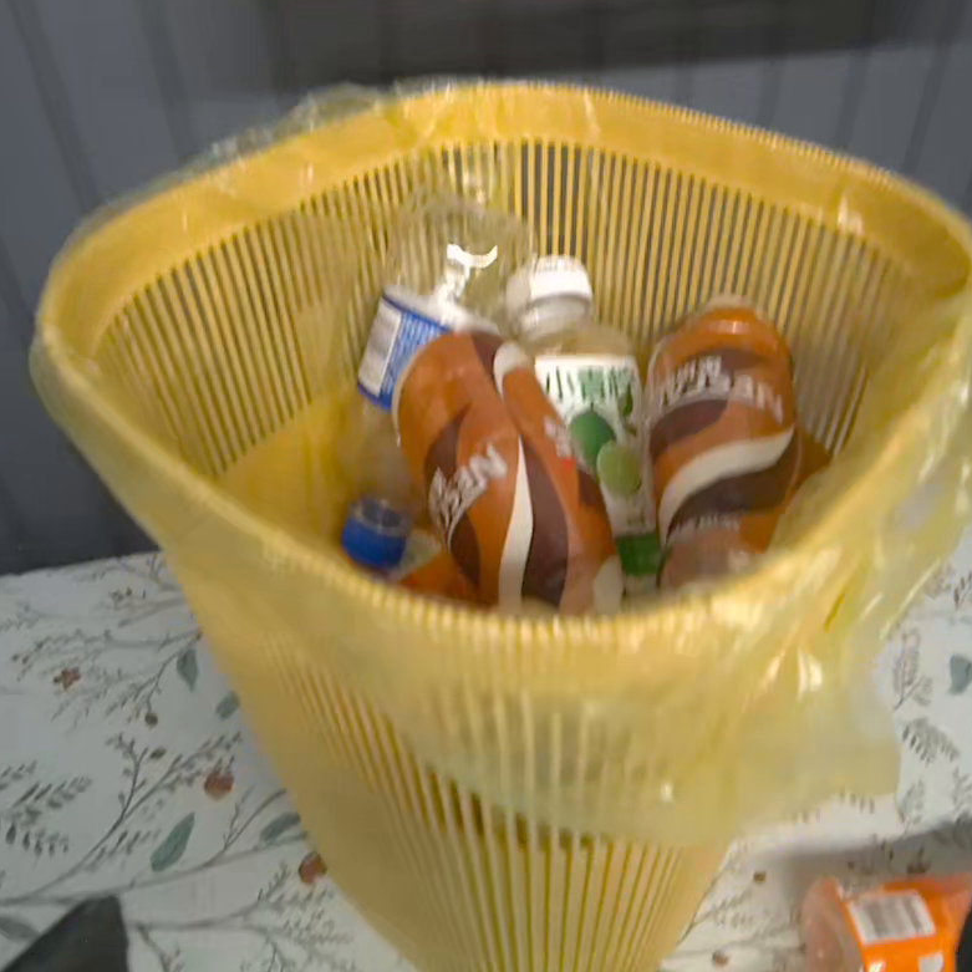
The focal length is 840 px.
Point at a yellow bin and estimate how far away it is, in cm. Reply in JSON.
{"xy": [524, 772], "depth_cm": 19.0}
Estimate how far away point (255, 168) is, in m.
0.310
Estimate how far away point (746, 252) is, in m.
0.348
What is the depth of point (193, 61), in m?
0.428
